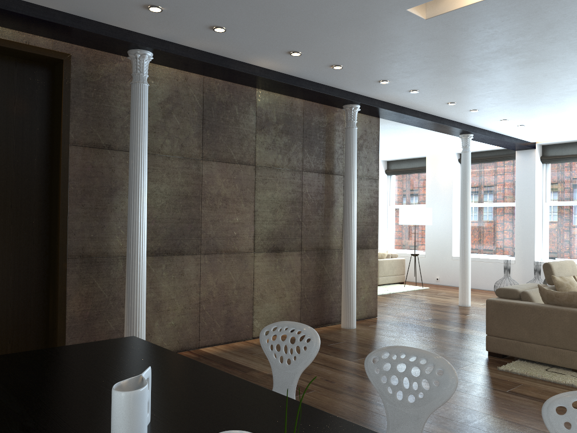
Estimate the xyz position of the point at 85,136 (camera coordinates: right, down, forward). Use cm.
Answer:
(-183, -72, 457)

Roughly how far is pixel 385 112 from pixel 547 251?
5404mm

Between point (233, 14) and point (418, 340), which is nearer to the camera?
point (233, 14)

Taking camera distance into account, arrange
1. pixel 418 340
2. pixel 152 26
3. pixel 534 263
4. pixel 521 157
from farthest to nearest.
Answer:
pixel 521 157 > pixel 534 263 > pixel 418 340 > pixel 152 26

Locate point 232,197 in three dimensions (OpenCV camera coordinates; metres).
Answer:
(-0.63, -0.21, 5.66)

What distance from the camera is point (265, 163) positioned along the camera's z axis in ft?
19.6

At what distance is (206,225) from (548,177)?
7778 mm

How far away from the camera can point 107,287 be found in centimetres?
470

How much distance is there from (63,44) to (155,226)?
6.00 feet

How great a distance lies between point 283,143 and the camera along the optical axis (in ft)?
20.2

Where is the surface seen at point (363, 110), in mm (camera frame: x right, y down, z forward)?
(1022, -1440, 6867)

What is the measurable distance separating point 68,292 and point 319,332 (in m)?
3.06

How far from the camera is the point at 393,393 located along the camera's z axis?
2044 mm

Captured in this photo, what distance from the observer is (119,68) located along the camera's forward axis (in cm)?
479

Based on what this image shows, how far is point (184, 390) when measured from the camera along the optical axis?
1820 mm

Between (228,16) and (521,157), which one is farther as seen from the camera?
(521,157)

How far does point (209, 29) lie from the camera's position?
4.35 metres

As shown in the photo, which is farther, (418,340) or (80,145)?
(418,340)

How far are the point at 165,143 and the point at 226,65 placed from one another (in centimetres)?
99

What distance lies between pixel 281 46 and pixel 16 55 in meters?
2.31

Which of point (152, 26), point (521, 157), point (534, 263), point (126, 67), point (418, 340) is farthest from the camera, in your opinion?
point (521, 157)

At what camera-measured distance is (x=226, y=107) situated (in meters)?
5.60

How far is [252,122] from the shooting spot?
19.2 ft
